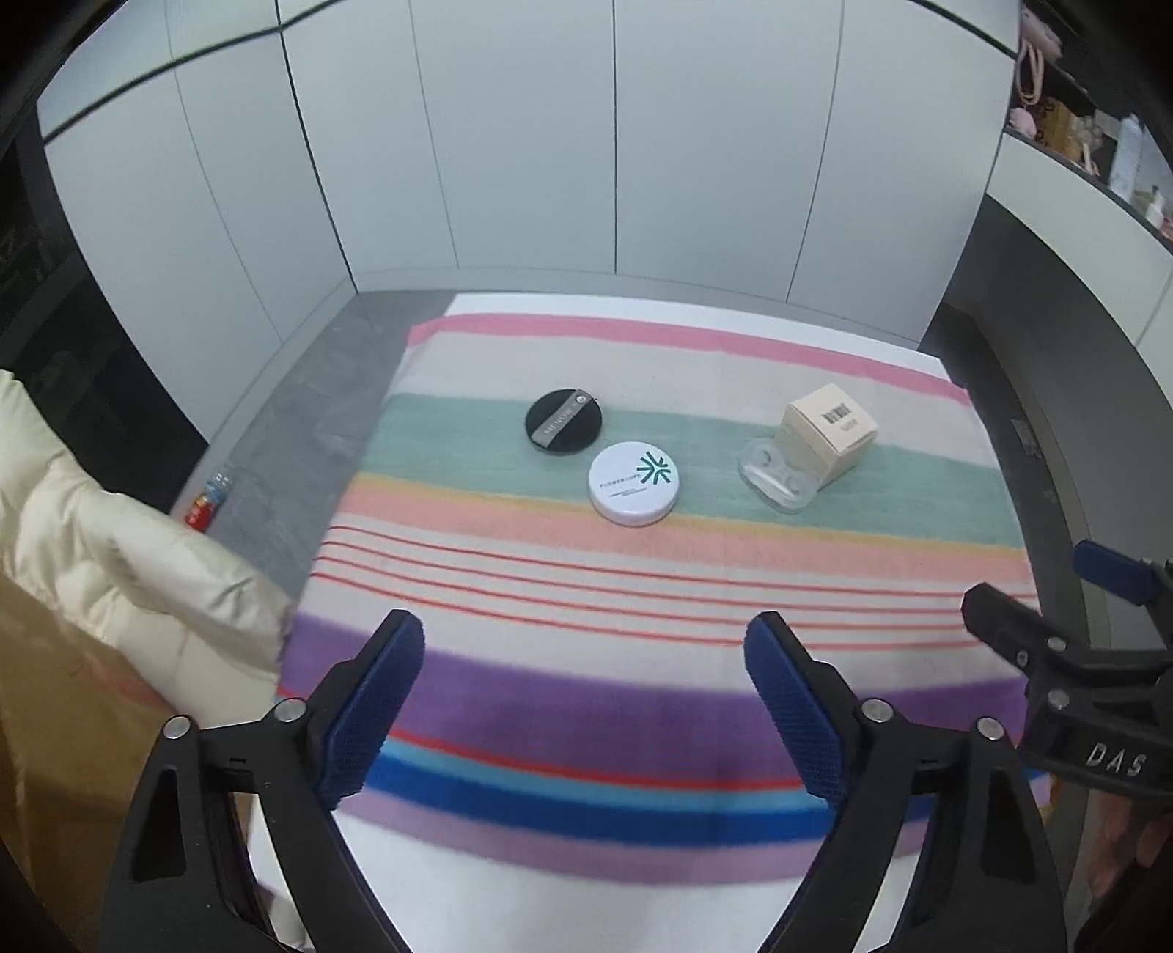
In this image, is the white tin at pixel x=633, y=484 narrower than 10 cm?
yes
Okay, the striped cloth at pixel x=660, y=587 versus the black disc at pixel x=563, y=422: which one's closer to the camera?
It looks like the striped cloth is nearer.
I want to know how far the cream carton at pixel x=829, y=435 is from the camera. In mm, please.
I'd estimate 258 mm.
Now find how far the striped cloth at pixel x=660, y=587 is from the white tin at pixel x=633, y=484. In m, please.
The distance is about 0.065 m.
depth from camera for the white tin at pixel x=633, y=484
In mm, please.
I'd estimate 275 mm.
